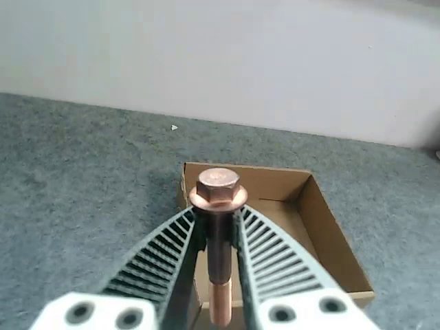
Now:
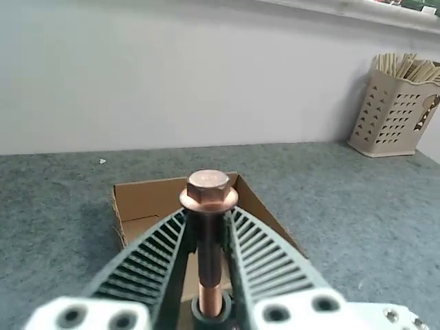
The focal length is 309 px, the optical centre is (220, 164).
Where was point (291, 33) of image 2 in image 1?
[408, 22]
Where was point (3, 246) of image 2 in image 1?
[78, 198]
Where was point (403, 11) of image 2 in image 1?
out of view
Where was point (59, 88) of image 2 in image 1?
[147, 47]
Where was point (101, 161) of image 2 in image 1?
[173, 127]
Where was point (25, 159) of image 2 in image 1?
[105, 111]
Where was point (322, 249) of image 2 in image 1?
[384, 275]
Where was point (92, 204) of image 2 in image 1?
[160, 172]
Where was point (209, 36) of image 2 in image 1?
[312, 12]
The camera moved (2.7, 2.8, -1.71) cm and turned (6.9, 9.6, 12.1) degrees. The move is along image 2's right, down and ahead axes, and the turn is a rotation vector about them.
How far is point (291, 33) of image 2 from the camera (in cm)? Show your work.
Same point in image 1: (408, 22)
Lens distortion: small
Without the rotation = (408, 22) rotated by (-6.9, -9.6, -12.1) degrees = (311, 47)
Parallax in x = 311 - 291 = 20 px
Pixels from centre = 311 - 220 = 91 px
Depth = (focal length * move right - pixels from centre * move ahead) / parallax = (309 * 2.7 - 91 * (-1.71)) / 20 = (834.3 - (-155.61)) / 20 = 989.91 / 20 = 49.5 cm
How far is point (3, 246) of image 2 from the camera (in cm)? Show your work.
Same point in image 1: (78, 198)
Lens distortion: small
Without the rotation = (78, 198) rotated by (-6.9, -9.6, -12.1) degrees = (21, 281)
Parallax in y = 281 - 246 = 35 px
Pixels from centre = 281 - 164 = 117 px
Depth = (focal length * move down - pixels from centre * move ahead) / parallax = (309 * 2.8 - 117 * (-1.71)) / 35 = (865.2 - (-200.07)) / 35 = 1065.27 / 35 = 30.4 cm
